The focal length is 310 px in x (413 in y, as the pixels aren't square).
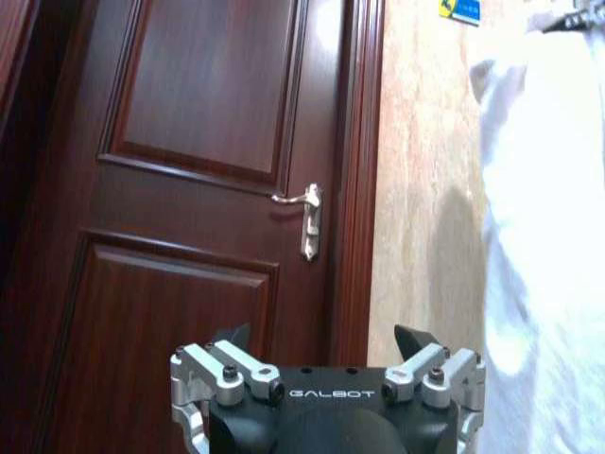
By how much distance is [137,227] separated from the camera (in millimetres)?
710

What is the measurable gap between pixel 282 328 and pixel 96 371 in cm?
40.2

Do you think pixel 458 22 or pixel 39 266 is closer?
pixel 39 266

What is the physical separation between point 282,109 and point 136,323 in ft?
1.732

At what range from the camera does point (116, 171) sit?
72.4 centimetres

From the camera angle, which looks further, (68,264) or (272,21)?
(272,21)

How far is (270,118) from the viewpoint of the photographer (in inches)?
31.93

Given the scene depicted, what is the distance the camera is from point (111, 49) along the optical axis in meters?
0.772

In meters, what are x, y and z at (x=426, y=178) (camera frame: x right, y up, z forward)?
(0.288, 0.093, 0.736)

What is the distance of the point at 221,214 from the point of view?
29.41 inches

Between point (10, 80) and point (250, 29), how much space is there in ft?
1.753

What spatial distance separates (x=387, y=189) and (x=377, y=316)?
22.0 cm

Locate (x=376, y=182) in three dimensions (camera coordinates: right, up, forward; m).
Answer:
(0.158, 0.081, 0.695)

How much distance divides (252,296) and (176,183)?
0.279 metres

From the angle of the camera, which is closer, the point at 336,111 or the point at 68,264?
the point at 68,264

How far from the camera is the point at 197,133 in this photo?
2.531ft

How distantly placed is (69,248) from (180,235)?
236 mm

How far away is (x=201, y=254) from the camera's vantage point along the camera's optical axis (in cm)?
72.4

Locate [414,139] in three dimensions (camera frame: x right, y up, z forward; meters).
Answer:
(0.263, 0.166, 0.750)

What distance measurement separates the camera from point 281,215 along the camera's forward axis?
770 mm

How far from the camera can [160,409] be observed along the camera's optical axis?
0.657 m
